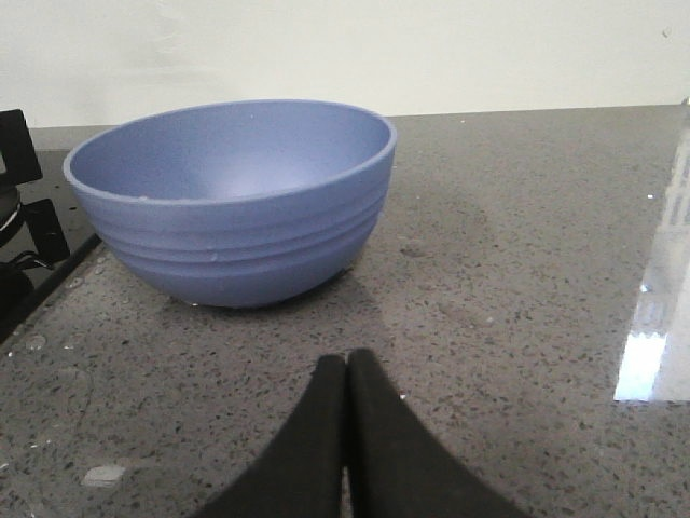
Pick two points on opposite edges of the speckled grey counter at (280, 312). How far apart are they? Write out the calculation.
Physical size: about 27.6 cm
Edges: (42, 312), (631, 312)
Apparent size = 631 - 42 = 589 px
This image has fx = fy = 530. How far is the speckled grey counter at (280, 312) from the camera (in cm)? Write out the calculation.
Depth = focal length * physical size / apparent size = 530 * 27.6 / 589 = 24.8 cm
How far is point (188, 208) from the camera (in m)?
0.182
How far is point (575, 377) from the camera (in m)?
0.205
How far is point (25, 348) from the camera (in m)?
0.236
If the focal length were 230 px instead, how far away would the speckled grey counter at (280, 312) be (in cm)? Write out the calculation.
Depth = focal length * physical size / apparent size = 230 * 27.6 / 589 = 10.8 cm
